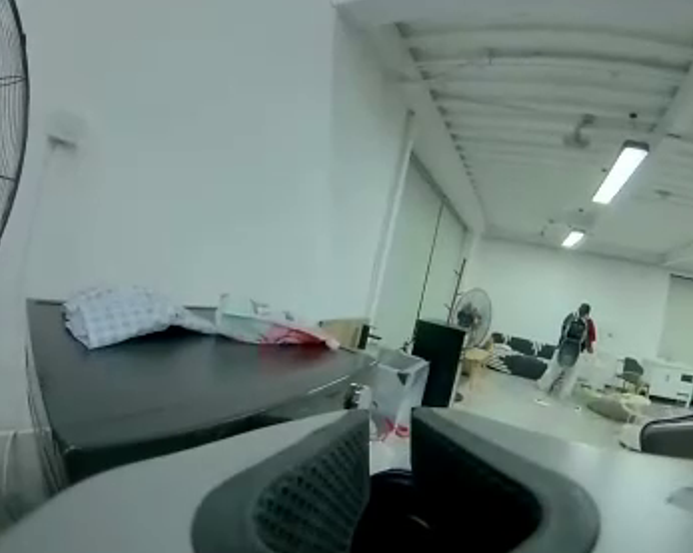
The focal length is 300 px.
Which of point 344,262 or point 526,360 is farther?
point 526,360

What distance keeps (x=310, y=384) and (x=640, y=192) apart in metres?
3.90

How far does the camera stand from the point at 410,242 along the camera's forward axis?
305.2 centimetres

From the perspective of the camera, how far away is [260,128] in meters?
1.12

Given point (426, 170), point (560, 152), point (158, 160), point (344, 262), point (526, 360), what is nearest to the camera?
point (158, 160)

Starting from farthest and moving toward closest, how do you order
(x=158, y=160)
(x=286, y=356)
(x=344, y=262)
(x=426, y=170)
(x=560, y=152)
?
1. (x=426, y=170)
2. (x=560, y=152)
3. (x=344, y=262)
4. (x=158, y=160)
5. (x=286, y=356)

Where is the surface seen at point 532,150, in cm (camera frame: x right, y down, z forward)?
(183.1, -126.8, 251.4)

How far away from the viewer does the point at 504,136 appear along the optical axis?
245.7 centimetres

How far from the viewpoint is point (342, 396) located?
538 millimetres

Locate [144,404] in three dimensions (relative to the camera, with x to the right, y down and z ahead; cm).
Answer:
(-22.7, 14.2, 30.0)

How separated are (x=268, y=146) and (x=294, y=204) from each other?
0.973 feet

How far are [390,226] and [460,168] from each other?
6.025ft

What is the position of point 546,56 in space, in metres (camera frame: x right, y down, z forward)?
(1.196, -1.373, 1.346)

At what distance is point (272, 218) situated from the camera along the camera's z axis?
1291 millimetres

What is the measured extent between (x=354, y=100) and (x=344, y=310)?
4.216 feet

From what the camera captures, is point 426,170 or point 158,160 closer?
point 158,160

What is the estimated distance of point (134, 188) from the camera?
79.8 centimetres

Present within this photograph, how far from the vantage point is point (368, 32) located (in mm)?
1459

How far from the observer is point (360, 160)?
5.802ft

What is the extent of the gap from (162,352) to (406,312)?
9.954 feet

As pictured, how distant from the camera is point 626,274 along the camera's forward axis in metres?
4.10

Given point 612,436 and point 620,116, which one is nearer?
point 620,116

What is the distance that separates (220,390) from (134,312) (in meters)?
0.23
